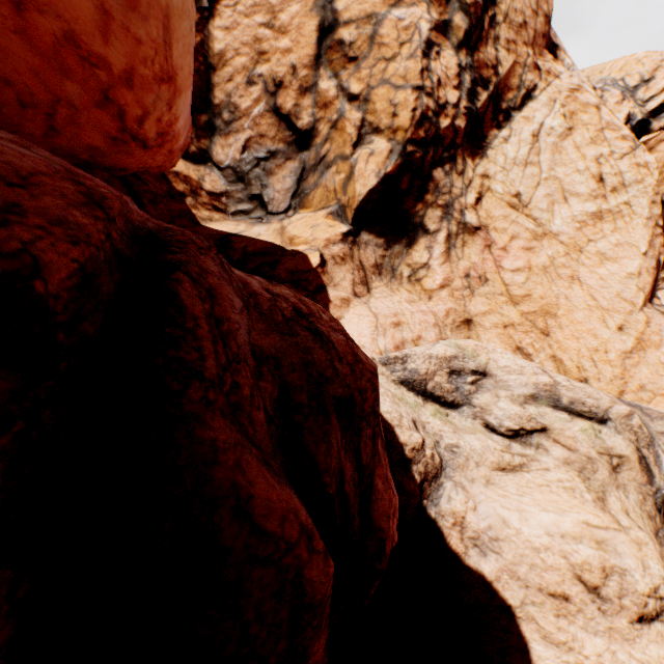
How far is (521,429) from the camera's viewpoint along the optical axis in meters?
7.02

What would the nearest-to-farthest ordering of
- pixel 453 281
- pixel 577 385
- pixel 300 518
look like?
pixel 300 518 < pixel 577 385 < pixel 453 281

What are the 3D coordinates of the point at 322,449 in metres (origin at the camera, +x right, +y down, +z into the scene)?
(-0.08, 1.01, 2.85)

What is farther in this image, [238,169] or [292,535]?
[238,169]

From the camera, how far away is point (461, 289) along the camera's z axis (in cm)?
1270

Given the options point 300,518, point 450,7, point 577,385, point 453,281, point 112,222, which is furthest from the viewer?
point 450,7

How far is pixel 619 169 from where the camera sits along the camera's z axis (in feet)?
52.3

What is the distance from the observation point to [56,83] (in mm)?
4449

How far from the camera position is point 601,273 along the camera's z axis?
1396cm

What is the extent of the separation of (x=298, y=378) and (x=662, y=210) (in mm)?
22846

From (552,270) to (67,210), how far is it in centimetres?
1618

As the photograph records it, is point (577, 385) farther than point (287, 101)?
No

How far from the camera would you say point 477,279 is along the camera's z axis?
514 inches

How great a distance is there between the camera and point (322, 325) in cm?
404

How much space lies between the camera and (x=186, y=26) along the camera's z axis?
209 inches

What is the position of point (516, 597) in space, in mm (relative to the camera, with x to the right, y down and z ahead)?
(3137, 4516, 5656)

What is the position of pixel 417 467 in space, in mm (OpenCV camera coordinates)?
(1692, 2676, 6562)

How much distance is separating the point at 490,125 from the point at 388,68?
19.0 feet

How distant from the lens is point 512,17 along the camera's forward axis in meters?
15.4

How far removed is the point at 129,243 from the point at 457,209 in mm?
13869

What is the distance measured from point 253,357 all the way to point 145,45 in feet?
16.5

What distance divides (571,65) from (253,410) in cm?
2678

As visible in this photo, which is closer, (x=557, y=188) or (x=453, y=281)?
(x=453, y=281)
